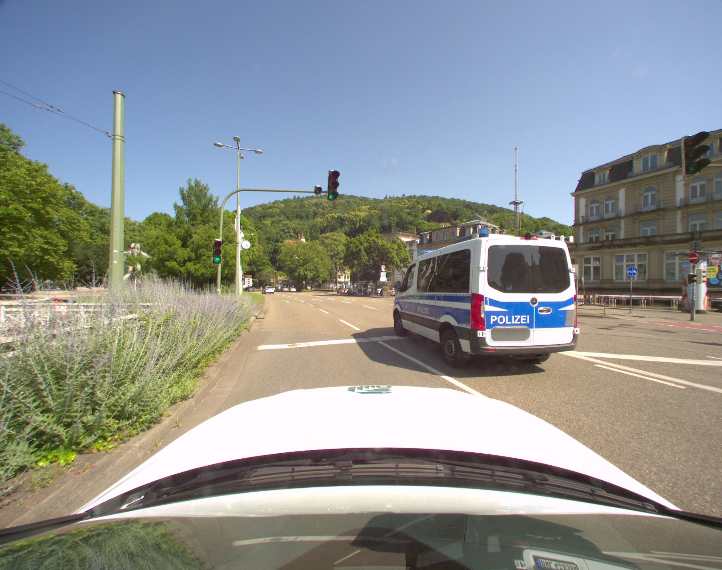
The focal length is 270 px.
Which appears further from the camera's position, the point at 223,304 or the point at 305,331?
the point at 305,331

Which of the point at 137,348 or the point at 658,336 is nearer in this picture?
the point at 137,348

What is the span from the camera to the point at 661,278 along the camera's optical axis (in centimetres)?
2730

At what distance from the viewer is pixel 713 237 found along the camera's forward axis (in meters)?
24.9

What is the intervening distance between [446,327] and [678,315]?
71.2 feet

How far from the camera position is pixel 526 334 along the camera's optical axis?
14.0 ft

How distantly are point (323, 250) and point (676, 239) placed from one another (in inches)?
2697

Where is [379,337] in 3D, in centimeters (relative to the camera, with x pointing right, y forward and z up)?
(41, 805, -158)

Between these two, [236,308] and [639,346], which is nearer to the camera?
[236,308]

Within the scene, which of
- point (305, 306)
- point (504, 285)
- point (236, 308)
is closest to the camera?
point (504, 285)

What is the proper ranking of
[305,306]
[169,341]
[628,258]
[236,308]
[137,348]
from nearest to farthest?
[137,348]
[169,341]
[236,308]
[305,306]
[628,258]

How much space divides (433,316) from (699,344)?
8.48 m

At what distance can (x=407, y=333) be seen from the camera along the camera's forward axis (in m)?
7.95

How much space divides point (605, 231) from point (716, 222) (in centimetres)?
1140

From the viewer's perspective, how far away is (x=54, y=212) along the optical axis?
76.2 feet

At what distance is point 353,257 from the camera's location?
128 ft

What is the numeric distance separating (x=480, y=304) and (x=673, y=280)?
36854 millimetres

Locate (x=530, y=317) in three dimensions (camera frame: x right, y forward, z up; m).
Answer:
(2.63, 4.32, -0.54)

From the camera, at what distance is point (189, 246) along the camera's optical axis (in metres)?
36.9

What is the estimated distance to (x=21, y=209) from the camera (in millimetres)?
21611

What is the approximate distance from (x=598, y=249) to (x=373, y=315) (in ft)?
106

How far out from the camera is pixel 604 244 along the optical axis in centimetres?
3099

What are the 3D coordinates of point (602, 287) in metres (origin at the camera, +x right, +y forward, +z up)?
(27.15, 30.97, -0.45)
